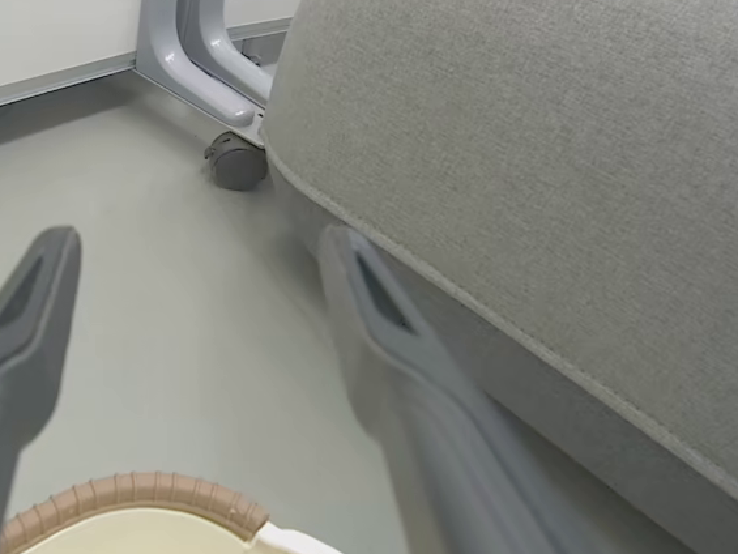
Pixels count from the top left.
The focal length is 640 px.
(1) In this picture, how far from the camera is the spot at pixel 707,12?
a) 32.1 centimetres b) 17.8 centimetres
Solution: a
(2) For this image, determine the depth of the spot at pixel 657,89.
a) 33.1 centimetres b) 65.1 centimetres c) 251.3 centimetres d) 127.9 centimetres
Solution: a
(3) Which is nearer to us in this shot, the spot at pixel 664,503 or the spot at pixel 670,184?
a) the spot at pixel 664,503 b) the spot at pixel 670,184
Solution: b
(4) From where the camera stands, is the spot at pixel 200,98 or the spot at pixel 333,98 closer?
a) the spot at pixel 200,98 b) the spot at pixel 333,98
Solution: b
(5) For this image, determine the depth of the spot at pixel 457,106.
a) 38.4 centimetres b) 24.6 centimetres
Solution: a
